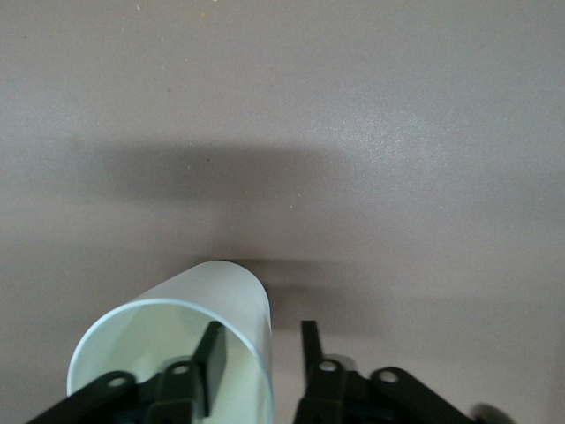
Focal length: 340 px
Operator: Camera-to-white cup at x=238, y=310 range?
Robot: 0.133 m
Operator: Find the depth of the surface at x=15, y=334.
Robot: 0.211 m
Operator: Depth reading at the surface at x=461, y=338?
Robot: 0.194 m
